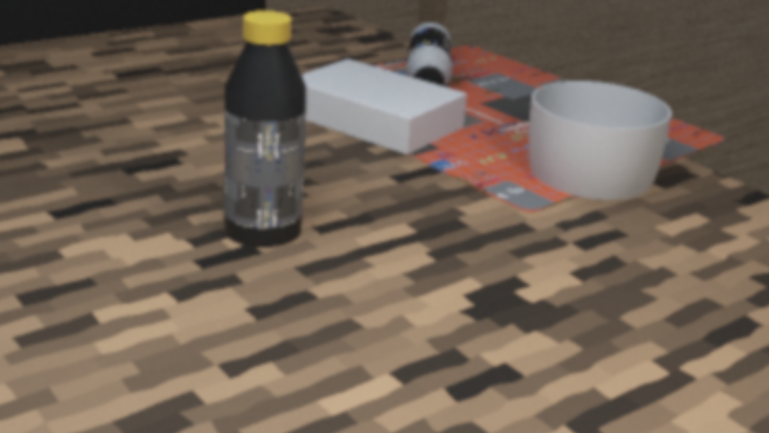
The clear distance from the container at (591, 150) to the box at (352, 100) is 7.6 centimeters.
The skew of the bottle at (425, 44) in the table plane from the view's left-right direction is 87 degrees.
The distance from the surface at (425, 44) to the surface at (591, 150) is 26.9 centimeters.
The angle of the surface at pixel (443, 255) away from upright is 90 degrees.
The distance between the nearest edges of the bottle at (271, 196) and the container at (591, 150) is 20.0 centimeters.
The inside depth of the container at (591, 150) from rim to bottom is 5.8 centimeters.
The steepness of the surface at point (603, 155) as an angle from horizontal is 88 degrees.
